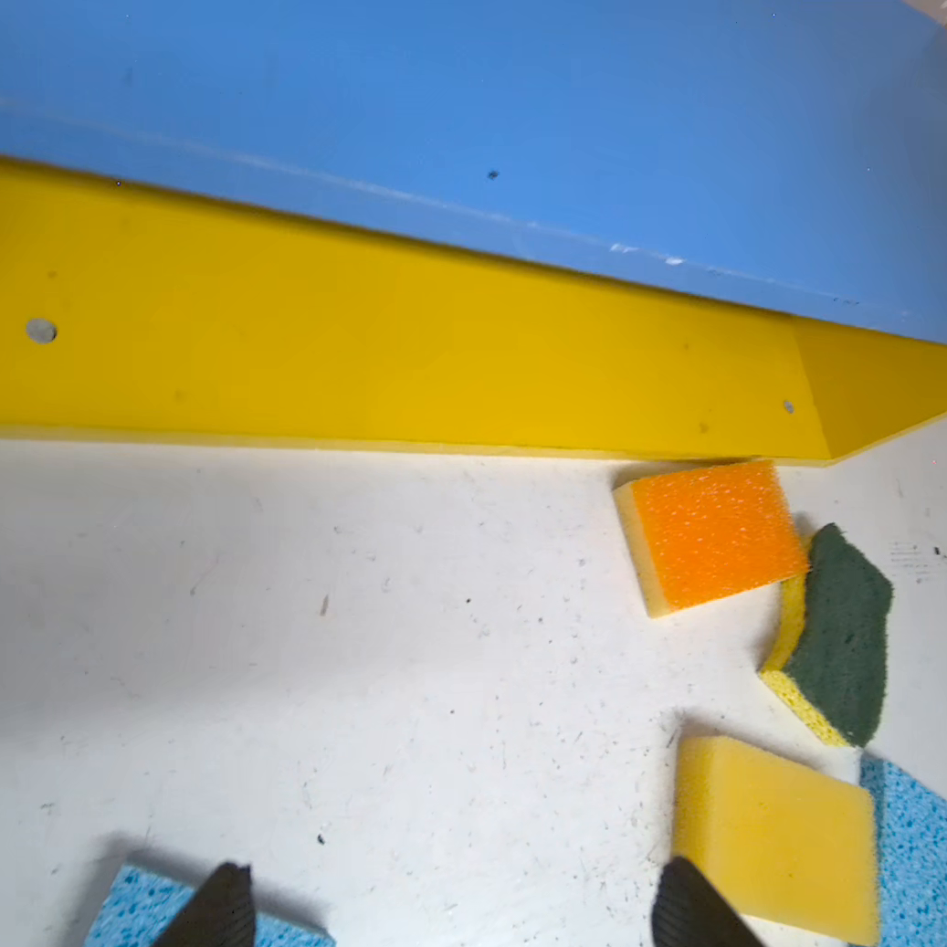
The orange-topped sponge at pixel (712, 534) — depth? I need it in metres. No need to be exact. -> 0.34
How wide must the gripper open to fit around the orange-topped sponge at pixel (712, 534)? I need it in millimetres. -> 67
